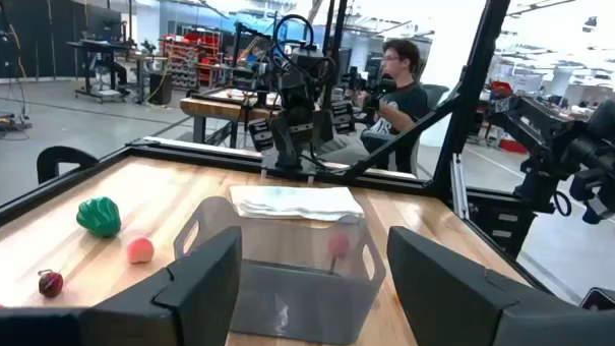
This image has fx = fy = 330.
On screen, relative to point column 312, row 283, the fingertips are higher.
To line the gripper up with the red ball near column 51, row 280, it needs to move 9.7 inches left.
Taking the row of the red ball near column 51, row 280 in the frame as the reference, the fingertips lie above it.
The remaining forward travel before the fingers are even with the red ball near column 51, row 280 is 6.7 inches.
